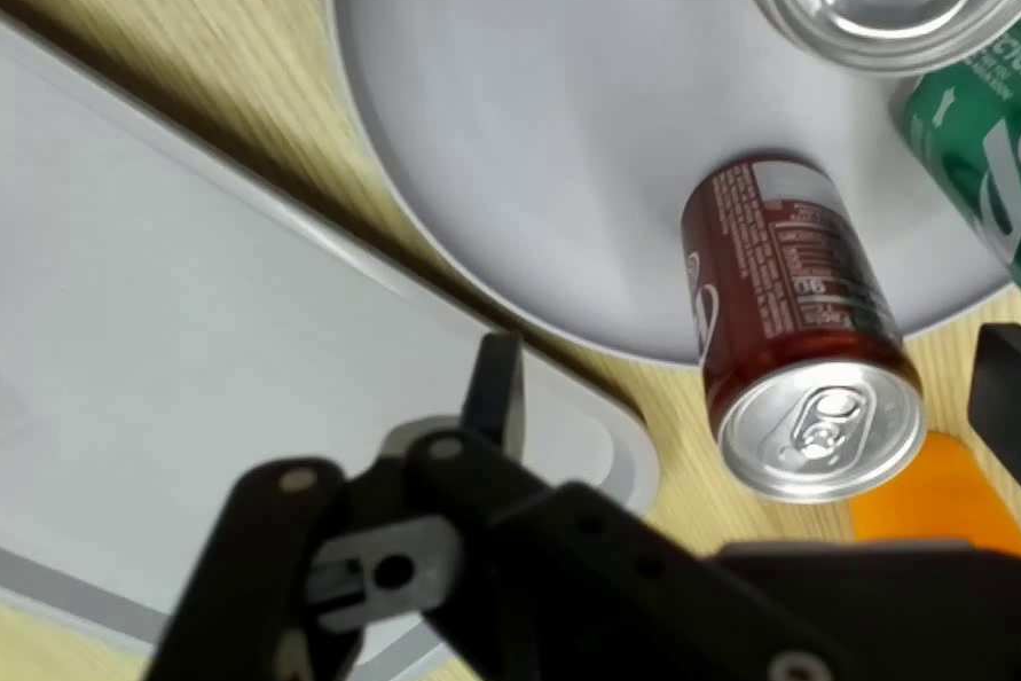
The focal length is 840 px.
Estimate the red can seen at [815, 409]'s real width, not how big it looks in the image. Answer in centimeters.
5.1

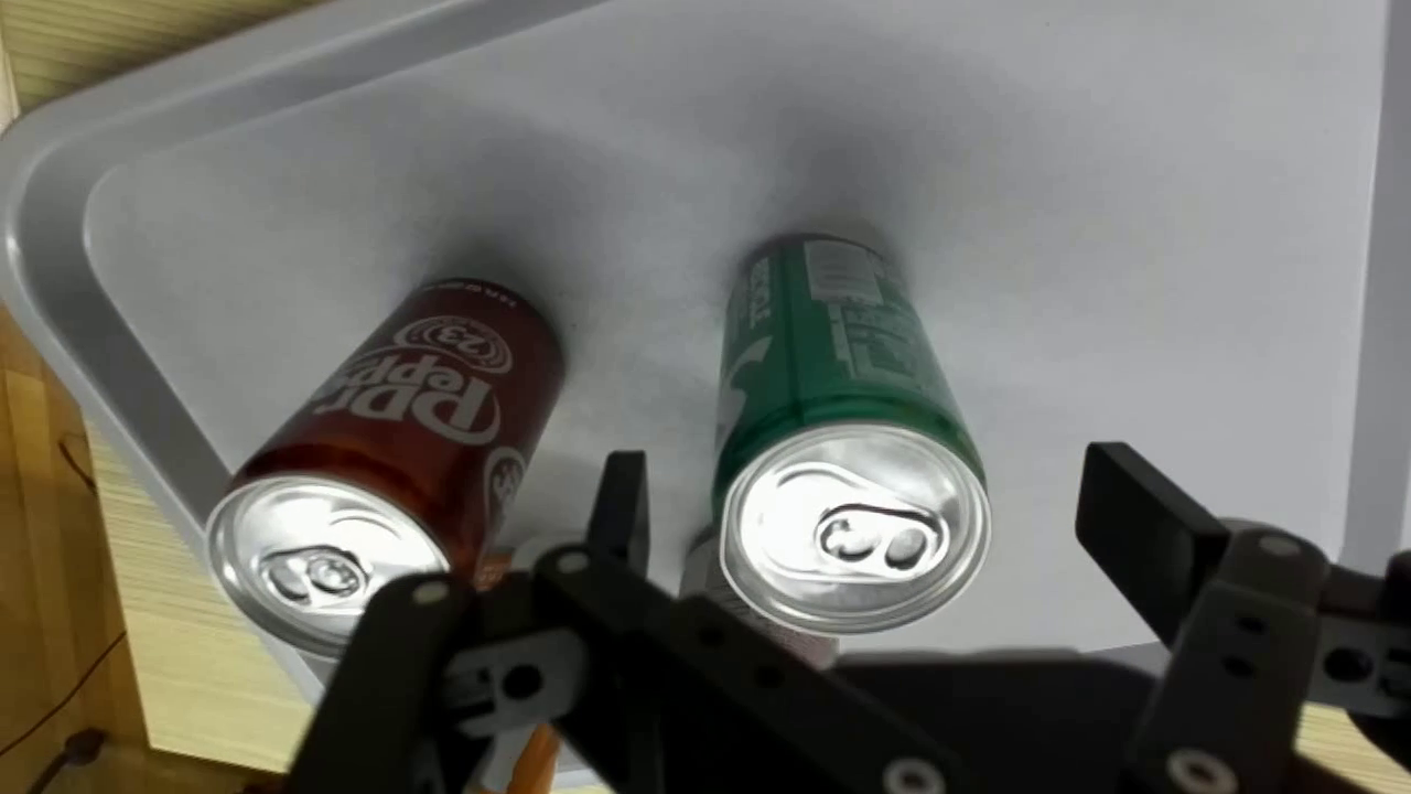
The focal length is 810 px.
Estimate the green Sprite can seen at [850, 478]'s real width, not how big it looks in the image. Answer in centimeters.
4.7

